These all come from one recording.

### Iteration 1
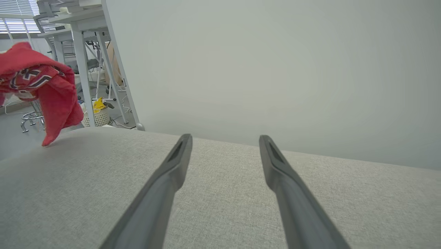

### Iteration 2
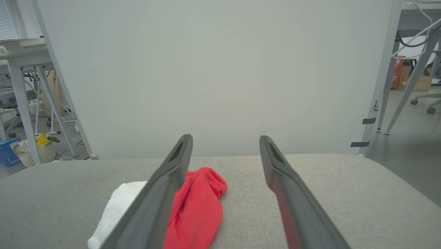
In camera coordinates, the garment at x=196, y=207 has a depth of 24.2cm.
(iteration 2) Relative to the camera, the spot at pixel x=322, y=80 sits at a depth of 55.4cm.
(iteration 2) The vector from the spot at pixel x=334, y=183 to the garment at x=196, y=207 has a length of 28.8cm.
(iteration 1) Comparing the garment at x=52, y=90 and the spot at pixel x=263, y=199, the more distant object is the garment at x=52, y=90.
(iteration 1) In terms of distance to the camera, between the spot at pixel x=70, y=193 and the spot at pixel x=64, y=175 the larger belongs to the spot at pixel x=64, y=175.
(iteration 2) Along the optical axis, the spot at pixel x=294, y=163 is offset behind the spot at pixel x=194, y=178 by 13.2cm.
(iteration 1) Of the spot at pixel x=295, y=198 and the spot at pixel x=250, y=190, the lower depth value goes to the spot at pixel x=295, y=198.
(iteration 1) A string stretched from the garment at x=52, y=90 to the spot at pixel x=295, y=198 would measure 51.0cm.
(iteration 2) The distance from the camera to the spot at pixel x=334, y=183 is 34.3cm.
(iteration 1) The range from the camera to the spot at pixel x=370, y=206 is 21.7cm.
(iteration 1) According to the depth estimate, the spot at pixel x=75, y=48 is 95.7cm from the camera.
